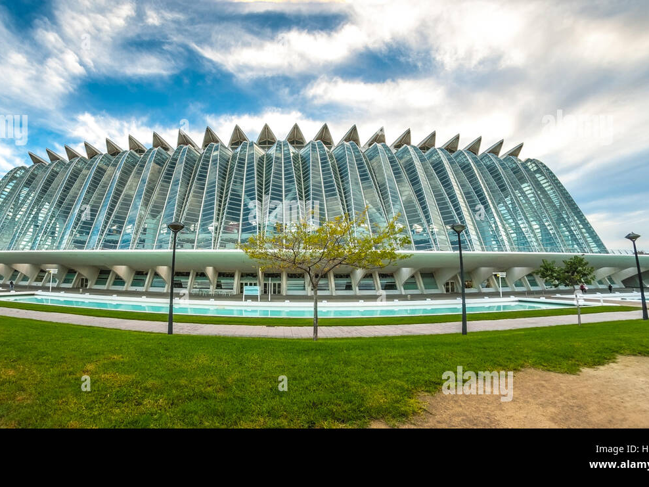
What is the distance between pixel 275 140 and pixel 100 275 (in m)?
39.1

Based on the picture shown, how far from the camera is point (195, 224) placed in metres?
38.0

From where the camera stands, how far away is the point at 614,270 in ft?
175

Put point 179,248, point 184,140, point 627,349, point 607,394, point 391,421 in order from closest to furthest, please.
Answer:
point 391,421 → point 607,394 → point 627,349 → point 179,248 → point 184,140

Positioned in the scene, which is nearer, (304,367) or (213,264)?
(304,367)

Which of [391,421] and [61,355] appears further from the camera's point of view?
[61,355]

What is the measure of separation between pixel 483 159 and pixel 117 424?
6560 cm

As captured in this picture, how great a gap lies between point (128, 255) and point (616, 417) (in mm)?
38500

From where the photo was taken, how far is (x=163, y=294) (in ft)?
117

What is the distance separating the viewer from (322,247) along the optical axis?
1275 centimetres

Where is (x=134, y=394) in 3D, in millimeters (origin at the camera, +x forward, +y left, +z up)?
(4626, 3194, -2527)

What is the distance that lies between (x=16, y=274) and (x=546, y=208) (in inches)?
3577

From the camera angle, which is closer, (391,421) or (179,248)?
(391,421)

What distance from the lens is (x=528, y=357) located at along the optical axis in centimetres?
858

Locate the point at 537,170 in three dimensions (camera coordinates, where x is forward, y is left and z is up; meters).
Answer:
(62.28, -38.63, 13.59)

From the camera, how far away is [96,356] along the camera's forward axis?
6.78 m

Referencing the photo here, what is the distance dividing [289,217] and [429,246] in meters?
17.7

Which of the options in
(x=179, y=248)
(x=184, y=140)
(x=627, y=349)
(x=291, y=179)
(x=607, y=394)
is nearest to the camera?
(x=607, y=394)

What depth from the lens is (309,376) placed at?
20.0 ft

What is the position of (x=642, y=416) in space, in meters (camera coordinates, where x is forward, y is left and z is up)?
(5.41, -4.82, -2.67)

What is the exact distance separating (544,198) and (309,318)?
57.1 m

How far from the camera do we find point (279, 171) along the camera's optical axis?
43.9 meters

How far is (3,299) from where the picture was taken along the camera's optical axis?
23.3 meters
